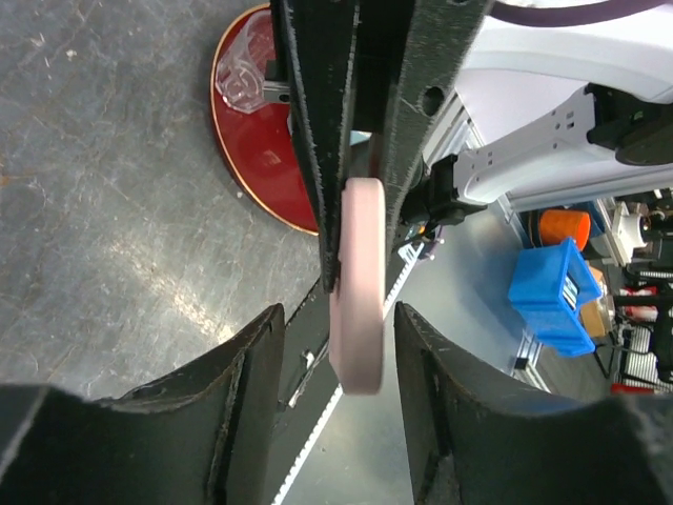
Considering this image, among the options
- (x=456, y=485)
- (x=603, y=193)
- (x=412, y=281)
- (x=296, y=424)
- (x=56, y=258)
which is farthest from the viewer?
(x=603, y=193)

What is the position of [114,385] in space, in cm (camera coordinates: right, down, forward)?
(-21.2, 12.2, 37.9)

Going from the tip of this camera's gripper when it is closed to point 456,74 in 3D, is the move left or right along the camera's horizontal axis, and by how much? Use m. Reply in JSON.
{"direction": "right", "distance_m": 0.037}

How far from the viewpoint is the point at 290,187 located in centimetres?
52.5

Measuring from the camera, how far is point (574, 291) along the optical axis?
0.922 m

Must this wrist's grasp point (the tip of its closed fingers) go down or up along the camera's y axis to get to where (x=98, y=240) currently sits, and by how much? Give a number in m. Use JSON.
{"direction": "up", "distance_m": 0.031}

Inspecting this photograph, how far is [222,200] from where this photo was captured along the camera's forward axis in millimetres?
466

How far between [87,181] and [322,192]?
329mm

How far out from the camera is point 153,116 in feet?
1.386

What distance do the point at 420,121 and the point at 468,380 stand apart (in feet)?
0.292

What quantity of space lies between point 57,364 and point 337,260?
32.6 cm

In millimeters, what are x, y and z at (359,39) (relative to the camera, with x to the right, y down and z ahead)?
(5, -69, 132)

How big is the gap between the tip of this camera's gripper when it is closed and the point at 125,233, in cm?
32.5

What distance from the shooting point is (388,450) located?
0.604 metres

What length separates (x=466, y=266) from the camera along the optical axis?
78.8 cm

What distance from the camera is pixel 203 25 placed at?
468 mm

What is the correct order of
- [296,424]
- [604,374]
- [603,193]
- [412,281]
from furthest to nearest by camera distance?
1. [604,374]
2. [603,193]
3. [412,281]
4. [296,424]

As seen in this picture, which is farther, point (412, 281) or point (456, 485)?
point (412, 281)

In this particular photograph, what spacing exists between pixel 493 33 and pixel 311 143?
0.556 ft

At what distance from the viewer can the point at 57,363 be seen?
35.1cm

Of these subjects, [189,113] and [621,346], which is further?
[621,346]

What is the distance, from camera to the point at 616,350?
3.574m

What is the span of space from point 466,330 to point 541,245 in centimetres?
32.3

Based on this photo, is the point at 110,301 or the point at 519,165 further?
the point at 519,165

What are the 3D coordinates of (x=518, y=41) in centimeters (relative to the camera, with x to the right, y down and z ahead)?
(10.6, -12.8, 24.7)

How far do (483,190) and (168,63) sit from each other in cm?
38.8

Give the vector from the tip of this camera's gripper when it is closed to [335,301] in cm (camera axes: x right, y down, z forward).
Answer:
(-0.1, -0.1, 0.3)
